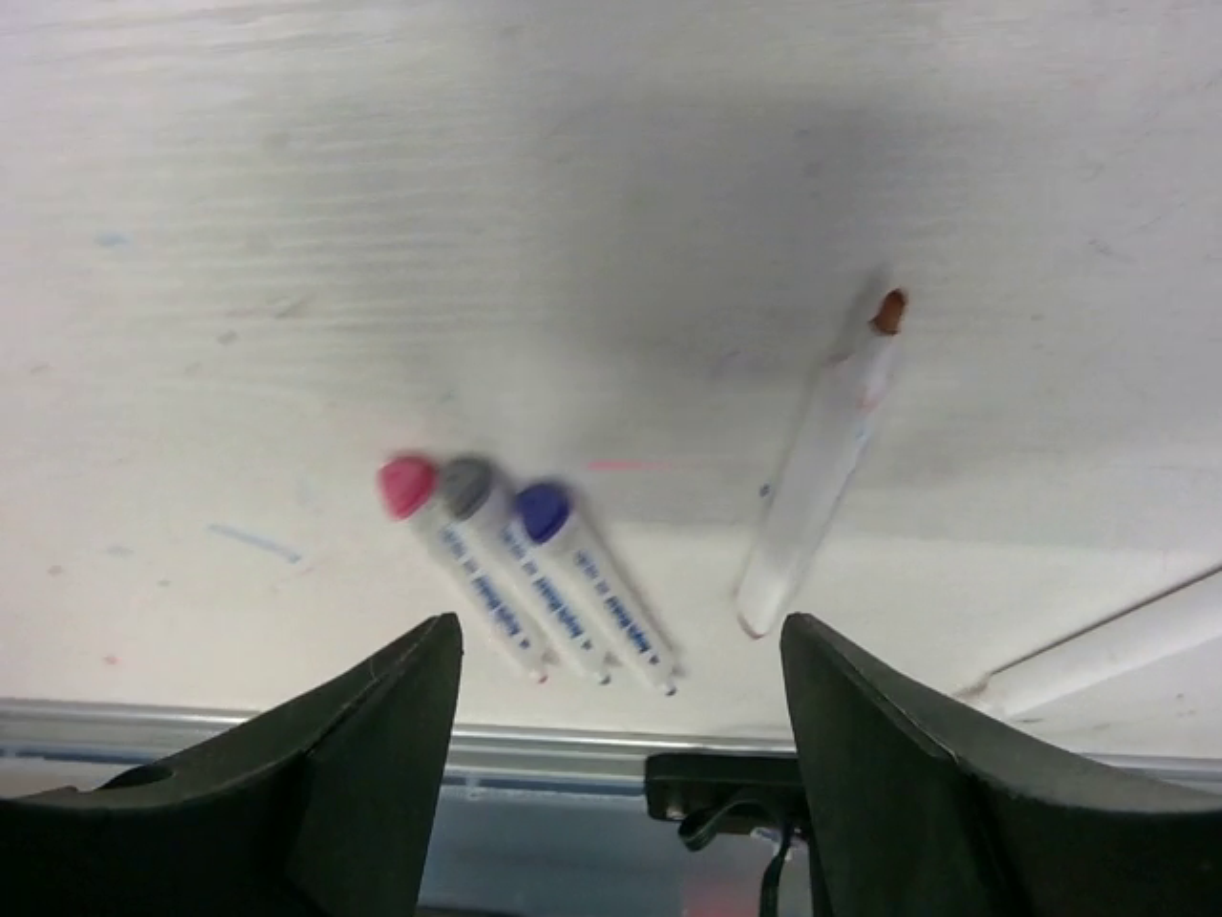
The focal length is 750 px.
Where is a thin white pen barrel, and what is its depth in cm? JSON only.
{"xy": [837, 425], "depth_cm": 14.7}
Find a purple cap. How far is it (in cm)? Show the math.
Pixel: (545, 507)
Endpoints: (533, 486), (557, 534)
Size in pixels = √((557 - 533)² + (534 - 486)²) = 54 px
Real size ≈ 1.2 cm
Distance from the camera = focal length · real size / size in pixels = 750 · 1.2 / 54 = 16.7 cm
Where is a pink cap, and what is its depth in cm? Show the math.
Pixel: (409, 476)
Endpoints: (407, 455), (407, 516)
Size in pixels = 516 - 455 = 61 px
Real size ≈ 1.4 cm
Distance from the camera = focal length · real size / size in pixels = 750 · 1.4 / 61 = 17.2 cm
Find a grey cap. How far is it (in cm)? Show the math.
Pixel: (468, 476)
Endpoints: (444, 504), (487, 461)
Size in pixels = √((487 - 444)² + (504 - 461)²) = 61 px
Real size ≈ 1.4 cm
Distance from the camera = focal length · real size / size in pixels = 750 · 1.4 / 61 = 17.2 cm
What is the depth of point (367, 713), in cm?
9.2
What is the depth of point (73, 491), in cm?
18.9
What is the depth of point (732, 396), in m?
0.145
